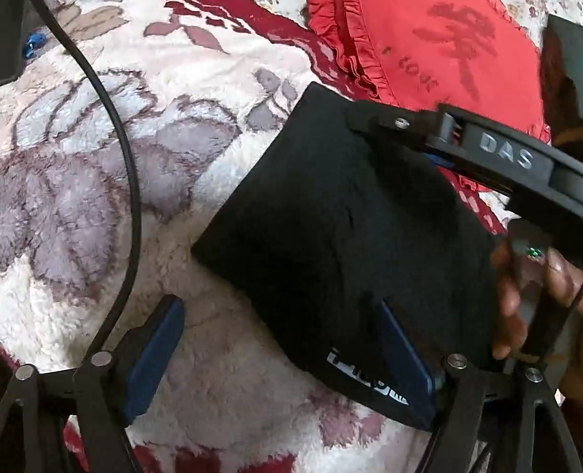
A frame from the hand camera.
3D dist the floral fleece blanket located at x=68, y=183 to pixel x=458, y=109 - 16.9 centimeters
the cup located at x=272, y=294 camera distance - cup not found
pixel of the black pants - x=331, y=221
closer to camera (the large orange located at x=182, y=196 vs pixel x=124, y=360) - not in the image
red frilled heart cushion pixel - x=435, y=30
